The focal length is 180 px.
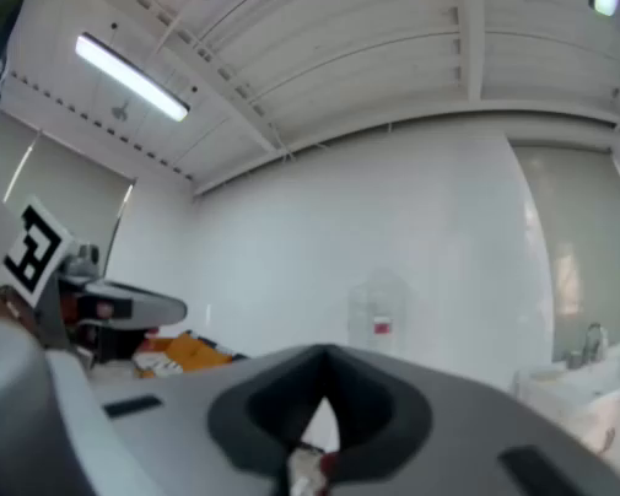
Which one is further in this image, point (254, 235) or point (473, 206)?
point (254, 235)

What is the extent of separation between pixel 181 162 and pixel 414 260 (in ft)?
11.176

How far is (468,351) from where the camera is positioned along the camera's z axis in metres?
0.720

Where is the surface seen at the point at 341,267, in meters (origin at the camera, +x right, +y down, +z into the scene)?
(0.229, 0.136, 1.302)

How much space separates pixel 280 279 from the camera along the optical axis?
1.573 meters

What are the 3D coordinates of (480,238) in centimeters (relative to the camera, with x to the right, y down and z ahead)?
(102.0, -6.6, 85.3)

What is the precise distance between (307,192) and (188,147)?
195.1cm

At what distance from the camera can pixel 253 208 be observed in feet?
6.950

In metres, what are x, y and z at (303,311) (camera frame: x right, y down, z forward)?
(-0.050, 0.480, 1.355)

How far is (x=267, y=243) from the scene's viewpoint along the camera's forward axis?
70.92 inches

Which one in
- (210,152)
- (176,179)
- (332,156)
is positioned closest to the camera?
(332,156)

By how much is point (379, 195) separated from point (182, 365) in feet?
7.817

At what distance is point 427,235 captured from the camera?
1043mm

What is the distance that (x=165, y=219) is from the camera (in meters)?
2.626

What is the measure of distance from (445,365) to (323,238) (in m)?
1.195

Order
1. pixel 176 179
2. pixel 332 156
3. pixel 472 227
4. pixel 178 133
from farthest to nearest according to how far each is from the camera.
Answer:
pixel 176 179 → pixel 178 133 → pixel 332 156 → pixel 472 227

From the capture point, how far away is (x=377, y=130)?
59.52 inches

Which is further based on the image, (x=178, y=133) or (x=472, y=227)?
(x=178, y=133)

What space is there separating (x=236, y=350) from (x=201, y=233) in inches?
75.26

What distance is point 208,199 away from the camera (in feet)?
9.807

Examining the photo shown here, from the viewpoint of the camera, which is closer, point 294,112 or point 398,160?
point 398,160

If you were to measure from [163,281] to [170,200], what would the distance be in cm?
133.0

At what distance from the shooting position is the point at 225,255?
2.149m
